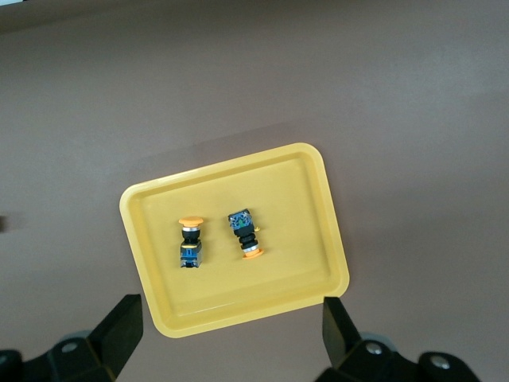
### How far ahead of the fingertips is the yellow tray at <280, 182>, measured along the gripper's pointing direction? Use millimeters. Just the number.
357

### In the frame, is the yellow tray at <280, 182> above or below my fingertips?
above

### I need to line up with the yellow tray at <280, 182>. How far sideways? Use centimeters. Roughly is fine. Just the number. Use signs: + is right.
5

